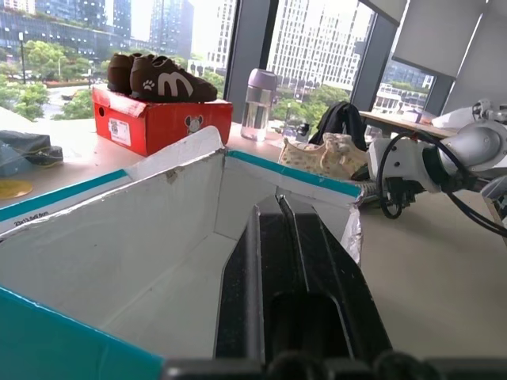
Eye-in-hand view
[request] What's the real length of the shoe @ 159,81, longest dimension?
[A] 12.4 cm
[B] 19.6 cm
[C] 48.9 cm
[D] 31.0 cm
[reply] A
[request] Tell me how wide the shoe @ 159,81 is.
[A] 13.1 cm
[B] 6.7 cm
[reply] B
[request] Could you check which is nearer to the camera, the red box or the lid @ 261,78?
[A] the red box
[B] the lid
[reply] A
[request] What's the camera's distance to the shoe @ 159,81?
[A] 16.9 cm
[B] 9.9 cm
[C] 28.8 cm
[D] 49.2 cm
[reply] D
